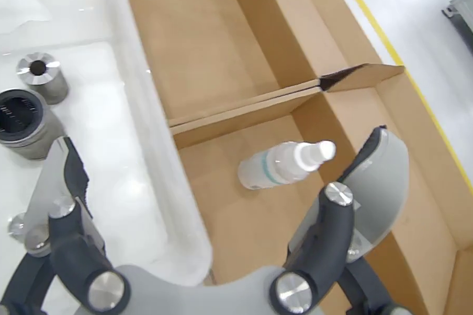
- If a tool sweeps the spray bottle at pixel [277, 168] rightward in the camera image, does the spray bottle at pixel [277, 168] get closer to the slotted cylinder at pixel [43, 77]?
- No.
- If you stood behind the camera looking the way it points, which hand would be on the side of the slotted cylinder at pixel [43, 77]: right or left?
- Left.
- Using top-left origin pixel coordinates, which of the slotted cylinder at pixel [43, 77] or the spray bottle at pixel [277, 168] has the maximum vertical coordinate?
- The spray bottle.
